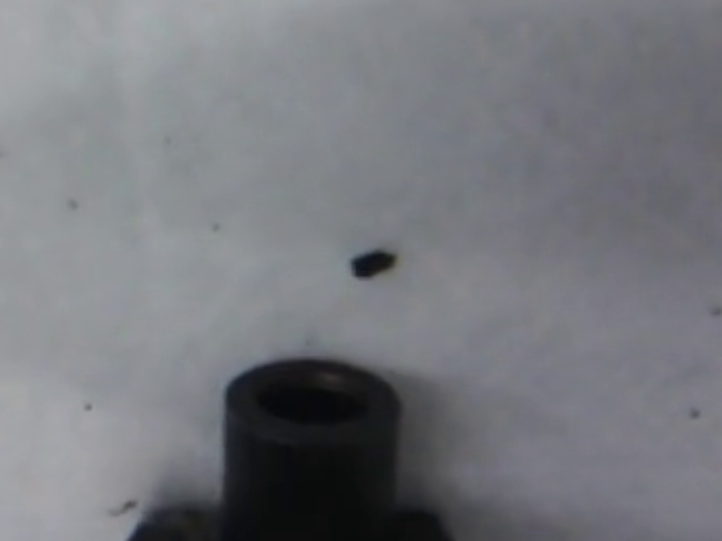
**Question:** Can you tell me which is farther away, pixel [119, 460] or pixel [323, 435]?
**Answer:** Pixel [119, 460].

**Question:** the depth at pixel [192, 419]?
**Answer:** 4.3in.

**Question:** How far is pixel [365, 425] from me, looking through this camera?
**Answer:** 3.7in.

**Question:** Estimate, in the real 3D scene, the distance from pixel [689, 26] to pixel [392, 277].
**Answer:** 1.4in.

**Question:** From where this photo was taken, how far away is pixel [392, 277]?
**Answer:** 4.1in.

